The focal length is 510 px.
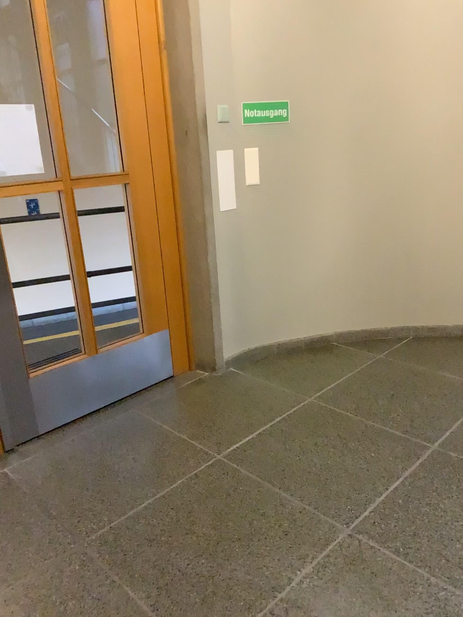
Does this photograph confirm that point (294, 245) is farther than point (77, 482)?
Yes

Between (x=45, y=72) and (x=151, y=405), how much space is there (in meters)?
1.73

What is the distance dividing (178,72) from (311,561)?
2.34m

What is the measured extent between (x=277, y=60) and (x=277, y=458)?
7.08 ft

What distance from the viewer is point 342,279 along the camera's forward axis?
341cm

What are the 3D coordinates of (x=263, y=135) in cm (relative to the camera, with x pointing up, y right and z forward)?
(97, 19, 299)

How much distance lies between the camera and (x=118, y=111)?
2.55 metres

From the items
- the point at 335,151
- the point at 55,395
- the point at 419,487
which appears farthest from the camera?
the point at 335,151

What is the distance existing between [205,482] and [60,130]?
68.6 inches

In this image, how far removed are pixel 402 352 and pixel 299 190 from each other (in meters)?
1.22

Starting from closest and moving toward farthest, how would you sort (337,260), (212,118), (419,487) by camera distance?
(419,487), (212,118), (337,260)

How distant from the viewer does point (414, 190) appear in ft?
10.7

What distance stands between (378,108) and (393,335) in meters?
1.47

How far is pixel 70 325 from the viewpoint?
11.8ft

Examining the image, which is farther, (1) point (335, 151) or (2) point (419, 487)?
(1) point (335, 151)

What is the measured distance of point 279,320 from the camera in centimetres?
337

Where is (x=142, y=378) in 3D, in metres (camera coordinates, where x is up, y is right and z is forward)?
(-0.44, -0.51, 2.96)

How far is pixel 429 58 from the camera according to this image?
302cm

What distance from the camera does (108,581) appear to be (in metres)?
1.67

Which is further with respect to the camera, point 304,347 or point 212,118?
point 304,347

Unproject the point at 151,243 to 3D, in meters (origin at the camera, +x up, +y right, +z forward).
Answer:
(0.33, -0.44, 2.88)

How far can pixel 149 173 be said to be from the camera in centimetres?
279

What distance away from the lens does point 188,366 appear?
312cm
